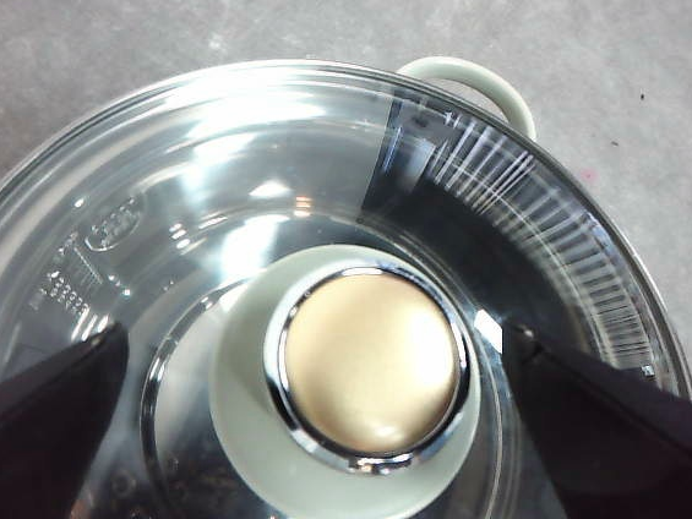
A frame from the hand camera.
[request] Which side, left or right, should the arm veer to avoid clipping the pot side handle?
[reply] left
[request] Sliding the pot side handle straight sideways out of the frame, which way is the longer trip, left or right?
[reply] left
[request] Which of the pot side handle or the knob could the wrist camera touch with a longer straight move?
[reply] the pot side handle
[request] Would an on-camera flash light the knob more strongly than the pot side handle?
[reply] yes
